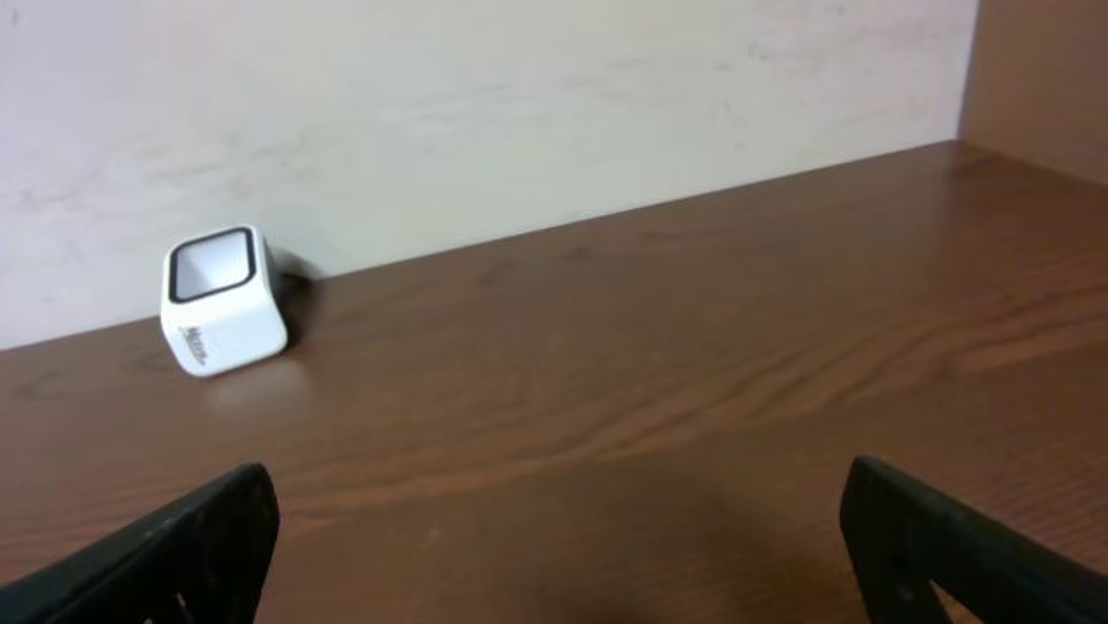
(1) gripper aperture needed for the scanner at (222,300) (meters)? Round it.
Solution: about 0.09 m
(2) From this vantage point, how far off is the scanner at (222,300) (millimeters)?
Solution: about 443 mm
